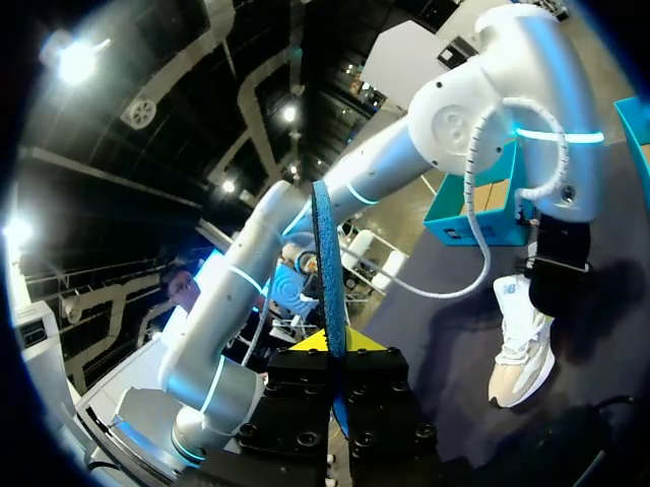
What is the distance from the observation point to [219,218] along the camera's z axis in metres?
6.712

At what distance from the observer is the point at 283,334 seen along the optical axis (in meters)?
4.137

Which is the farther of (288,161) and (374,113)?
(288,161)

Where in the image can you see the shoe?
[520,346]

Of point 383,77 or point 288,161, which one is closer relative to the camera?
point 383,77

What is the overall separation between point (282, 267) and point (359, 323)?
1418 mm

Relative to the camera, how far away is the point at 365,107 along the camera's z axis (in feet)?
19.887

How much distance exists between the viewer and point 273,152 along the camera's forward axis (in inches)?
272.87

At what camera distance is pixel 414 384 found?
481 millimetres

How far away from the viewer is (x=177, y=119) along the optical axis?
3085 mm

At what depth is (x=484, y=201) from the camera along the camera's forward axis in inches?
25.54

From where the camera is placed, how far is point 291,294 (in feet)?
10.165

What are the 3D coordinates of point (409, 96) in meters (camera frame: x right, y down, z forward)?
(1.901, -4.122, 4.468)

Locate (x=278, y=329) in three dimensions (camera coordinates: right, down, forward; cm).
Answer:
(-128.5, 169.5, 420.3)

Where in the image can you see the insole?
[325, 255]

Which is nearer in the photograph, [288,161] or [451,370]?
[451,370]

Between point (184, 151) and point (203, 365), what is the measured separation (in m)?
5.835

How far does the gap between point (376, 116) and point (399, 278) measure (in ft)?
22.788

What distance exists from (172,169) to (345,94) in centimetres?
590.7
